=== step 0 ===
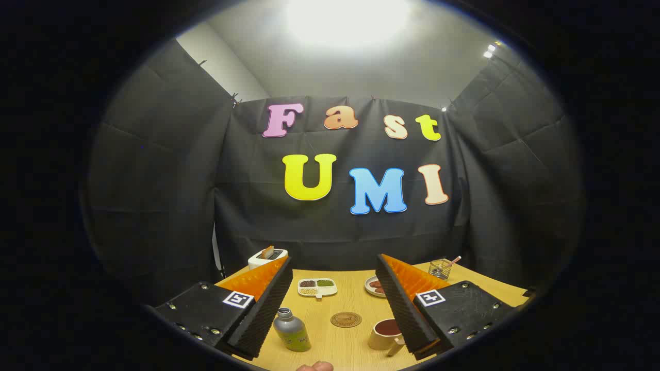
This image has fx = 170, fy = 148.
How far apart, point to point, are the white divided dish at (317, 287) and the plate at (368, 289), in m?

0.196 meters

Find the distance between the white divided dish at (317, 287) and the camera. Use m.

0.559 meters

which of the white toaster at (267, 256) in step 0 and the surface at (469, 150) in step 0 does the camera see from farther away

The surface at (469, 150) in step 0

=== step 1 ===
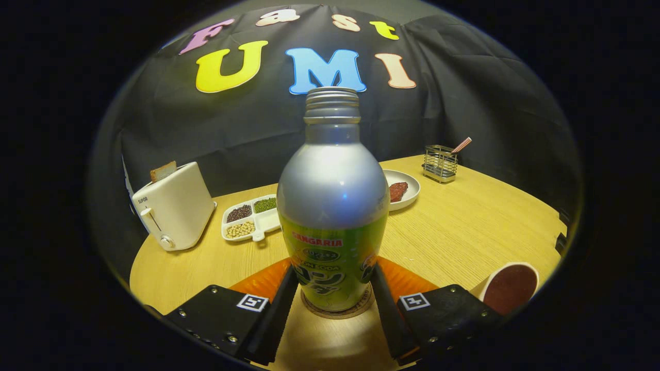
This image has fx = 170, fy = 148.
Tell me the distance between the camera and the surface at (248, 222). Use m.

0.300 meters

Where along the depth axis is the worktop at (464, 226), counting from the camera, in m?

0.230 meters

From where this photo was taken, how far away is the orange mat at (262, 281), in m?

0.094 meters

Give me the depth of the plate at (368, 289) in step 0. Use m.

0.507 meters

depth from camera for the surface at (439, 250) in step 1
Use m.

0.199 meters

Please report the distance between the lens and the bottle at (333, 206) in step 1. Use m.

0.072 meters

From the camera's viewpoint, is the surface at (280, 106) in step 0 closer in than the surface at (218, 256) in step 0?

Nope

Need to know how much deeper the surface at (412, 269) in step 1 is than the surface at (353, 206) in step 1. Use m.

0.108 meters

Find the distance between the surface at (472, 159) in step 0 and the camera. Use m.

0.856 meters

